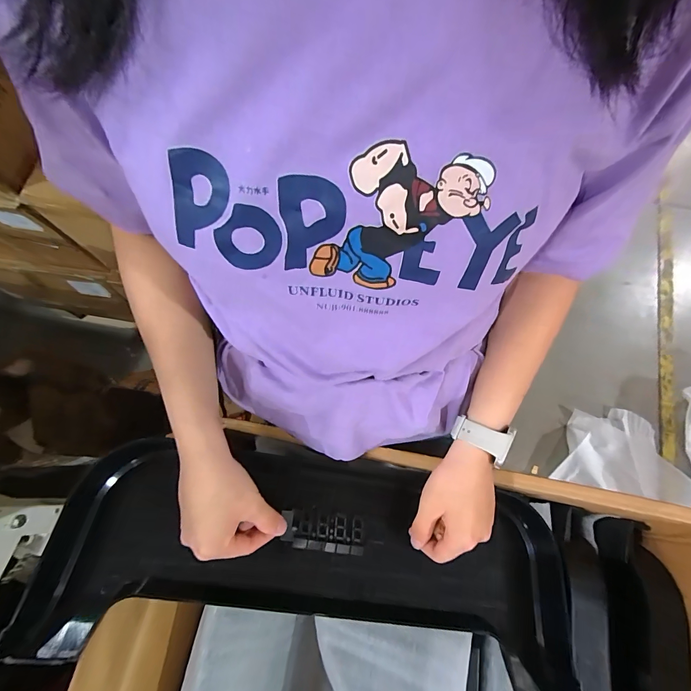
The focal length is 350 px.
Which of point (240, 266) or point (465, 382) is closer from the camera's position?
point (240, 266)

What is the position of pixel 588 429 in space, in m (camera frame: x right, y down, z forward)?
(0.810, 0.283, 1.116)

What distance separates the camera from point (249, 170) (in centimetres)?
16.8

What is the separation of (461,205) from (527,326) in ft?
0.655

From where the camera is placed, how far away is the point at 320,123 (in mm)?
155

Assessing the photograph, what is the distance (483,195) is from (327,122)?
0.075 metres

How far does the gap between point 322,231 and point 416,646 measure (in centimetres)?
39.9

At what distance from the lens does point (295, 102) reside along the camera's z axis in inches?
5.97

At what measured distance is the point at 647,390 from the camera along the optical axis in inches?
46.83

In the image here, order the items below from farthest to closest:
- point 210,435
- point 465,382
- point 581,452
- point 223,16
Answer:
point 581,452, point 465,382, point 210,435, point 223,16

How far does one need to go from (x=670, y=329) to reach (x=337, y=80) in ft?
5.478

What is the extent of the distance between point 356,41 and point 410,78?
0.91 inches

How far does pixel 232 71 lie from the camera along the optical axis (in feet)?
0.487

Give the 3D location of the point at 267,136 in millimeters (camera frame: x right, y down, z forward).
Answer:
(-32, -87, 159)

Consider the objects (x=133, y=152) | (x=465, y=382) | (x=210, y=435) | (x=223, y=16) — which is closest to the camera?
(x=223, y=16)

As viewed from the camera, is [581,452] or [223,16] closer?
[223,16]

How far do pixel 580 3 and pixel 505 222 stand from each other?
7.5cm

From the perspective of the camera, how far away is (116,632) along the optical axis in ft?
1.146

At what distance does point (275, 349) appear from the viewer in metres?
0.259

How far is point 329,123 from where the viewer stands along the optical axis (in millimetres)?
155

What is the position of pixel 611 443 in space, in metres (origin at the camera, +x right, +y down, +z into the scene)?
(0.870, 0.323, 1.089)

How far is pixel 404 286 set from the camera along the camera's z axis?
0.201 m

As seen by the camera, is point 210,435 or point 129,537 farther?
point 129,537
